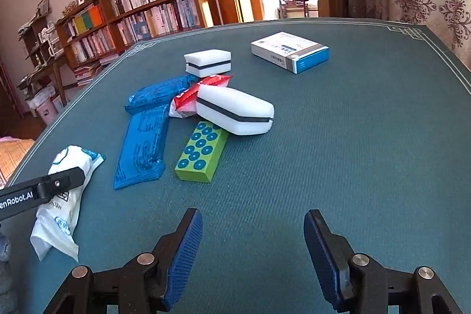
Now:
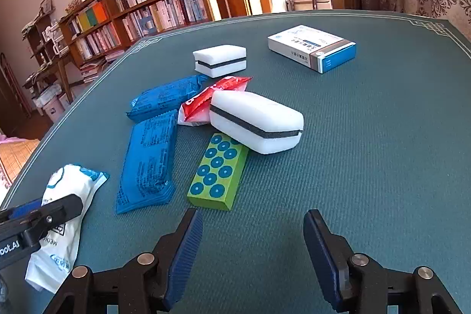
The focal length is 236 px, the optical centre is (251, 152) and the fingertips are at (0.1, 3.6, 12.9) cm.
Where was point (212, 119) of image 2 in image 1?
[198, 108]
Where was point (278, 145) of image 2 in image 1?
[251, 128]
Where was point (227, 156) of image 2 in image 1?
[209, 138]
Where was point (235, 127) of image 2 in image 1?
[216, 114]
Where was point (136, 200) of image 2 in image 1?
[131, 175]
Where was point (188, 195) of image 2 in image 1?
[176, 169]
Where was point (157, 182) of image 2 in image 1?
[151, 159]
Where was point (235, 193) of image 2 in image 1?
[215, 168]
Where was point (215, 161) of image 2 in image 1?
[199, 142]
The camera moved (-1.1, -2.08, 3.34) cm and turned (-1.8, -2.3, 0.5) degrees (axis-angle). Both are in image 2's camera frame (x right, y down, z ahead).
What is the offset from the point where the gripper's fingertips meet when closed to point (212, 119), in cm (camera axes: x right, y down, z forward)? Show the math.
In image 1: (198, 108)
Lens distortion: small
Without the rotation = (198, 108) rotated by (1.8, 2.3, -0.5) degrees = (207, 101)
Shift in y = 101 − 119 = -18 px
Pixels from centre = 101 − 152 = -51 px
Depth = (focal length × move down − pixels from centre × move ahead) ÷ shift = (236 × (-2.08) − (-51) × 3.34) ÷ (-18) = (-490.88 − (-170.34)) ÷ (-18) = -320.54 ÷ (-18) = 17.8 cm
Right of the camera = (x − centre x) × depth ÷ focal length = (212 − 251) × 17.8 ÷ 236 = -2.9 cm
Down from the camera = (y − centre y) × depth ÷ focal length = (119 − 152) × 17.8 ÷ 236 = -2.5 cm
Offset = (right, down, depth) − fingertips = (-2.9, -2.5, 17.8) − (0.1, 3.6, 12.9) = (-3.0, -6.1, 4.9) cm
Would closing now pinch that exact spot? no
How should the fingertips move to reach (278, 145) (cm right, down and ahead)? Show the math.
In image 1: (251, 128)
Lens distortion: small
Without the rotation = (251, 128) rotated by (1.8, 2.3, -0.5) degrees = (260, 120)
Shift in y = 120 − 145 = -25 px
Pixels from centre = 120 − 152 = -32 px
Depth = (focal length × move down − pixels from centre × move ahead) ÷ shift = (236 × (-2.08) − (-32) × 3.34) ÷ (-25) = (-490.88 − (-106.88)) ÷ (-25) = -384 ÷ (-25) = 15.4 cm
Right of the camera = (x − centre x) × depth ÷ focal length = (278 − 251) × 15.4 ÷ 236 = 1.8 cm
Down from the camera = (y − centre y) × depth ÷ focal length = (145 − 152) × 15.4 ÷ 236 = -0.5 cm
Offset = (right, down, depth) − fingertips = (1.8, -0.5, 15.4) − (0.1, 3.6, 12.9) = (1.7, -4.1, 2.5) cm
Would closing now pinch that exact spot? no
